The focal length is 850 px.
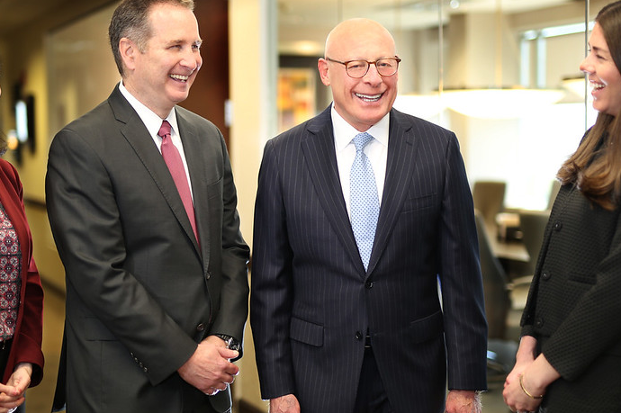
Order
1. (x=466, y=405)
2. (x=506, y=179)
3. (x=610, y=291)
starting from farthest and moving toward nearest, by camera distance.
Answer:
1. (x=506, y=179)
2. (x=466, y=405)
3. (x=610, y=291)

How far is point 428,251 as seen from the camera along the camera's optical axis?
7.29ft

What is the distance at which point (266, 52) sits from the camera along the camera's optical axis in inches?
191

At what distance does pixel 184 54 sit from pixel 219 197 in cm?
39

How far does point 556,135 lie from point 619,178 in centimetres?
139

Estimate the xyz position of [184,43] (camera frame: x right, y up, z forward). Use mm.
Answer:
(-322, 414, 2159)

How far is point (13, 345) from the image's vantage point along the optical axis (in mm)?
2207

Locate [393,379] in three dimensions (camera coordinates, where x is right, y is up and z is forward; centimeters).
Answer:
(21, -44, 217)

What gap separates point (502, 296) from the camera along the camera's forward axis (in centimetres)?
402

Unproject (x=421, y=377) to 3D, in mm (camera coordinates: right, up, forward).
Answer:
(288, -443, 2204)

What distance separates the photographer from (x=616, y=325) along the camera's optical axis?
182 centimetres

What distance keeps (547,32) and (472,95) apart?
0.49 meters

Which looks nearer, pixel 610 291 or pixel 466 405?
pixel 610 291

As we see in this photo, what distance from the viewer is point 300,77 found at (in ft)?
15.6

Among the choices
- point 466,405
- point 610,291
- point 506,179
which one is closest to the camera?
point 610,291

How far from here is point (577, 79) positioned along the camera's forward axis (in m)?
3.05

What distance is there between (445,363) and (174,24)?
3.75 feet

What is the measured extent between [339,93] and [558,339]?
824mm

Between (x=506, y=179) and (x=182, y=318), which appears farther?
(x=506, y=179)

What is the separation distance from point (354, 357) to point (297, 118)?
279cm

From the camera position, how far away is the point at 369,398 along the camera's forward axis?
2.20 metres

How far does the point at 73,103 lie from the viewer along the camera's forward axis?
30.6 ft
